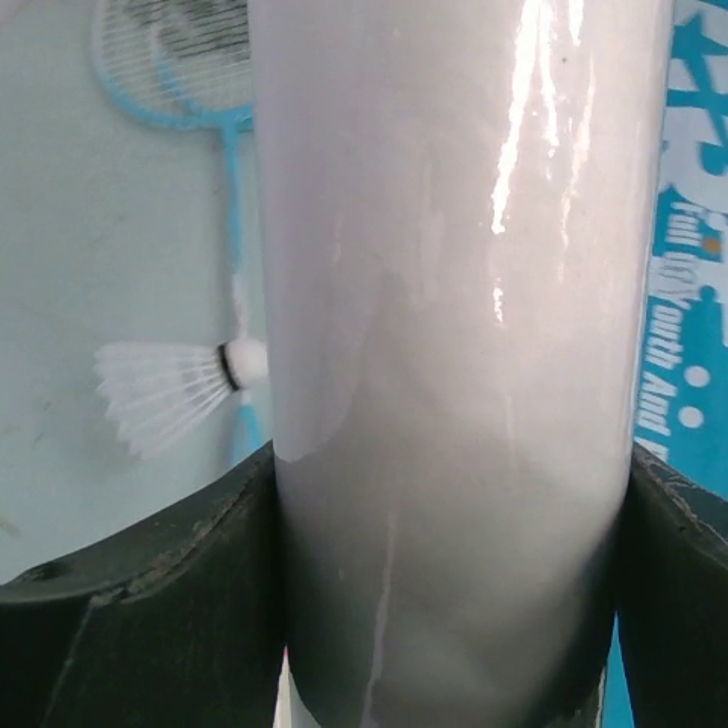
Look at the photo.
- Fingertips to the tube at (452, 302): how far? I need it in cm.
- 7.2 cm
